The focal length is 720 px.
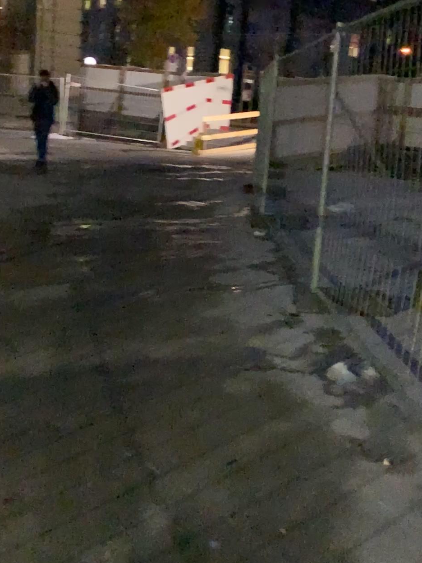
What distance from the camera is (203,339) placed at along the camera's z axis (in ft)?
14.3

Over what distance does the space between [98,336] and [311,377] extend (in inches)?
51.7

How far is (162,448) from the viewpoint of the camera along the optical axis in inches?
117

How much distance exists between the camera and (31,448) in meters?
2.91

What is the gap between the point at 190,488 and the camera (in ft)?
8.81

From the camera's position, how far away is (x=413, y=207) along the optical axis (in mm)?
3235

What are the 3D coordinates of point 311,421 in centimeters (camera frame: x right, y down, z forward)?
(46, 64, 330)

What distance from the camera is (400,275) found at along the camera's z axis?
11.2 feet

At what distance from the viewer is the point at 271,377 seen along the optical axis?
3816mm

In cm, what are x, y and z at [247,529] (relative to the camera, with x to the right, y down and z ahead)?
(12, 84, 246)

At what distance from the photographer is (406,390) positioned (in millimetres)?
3656

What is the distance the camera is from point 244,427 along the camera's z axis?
3.20 meters

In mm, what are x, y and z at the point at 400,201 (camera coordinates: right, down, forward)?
(898, -381, 3411)
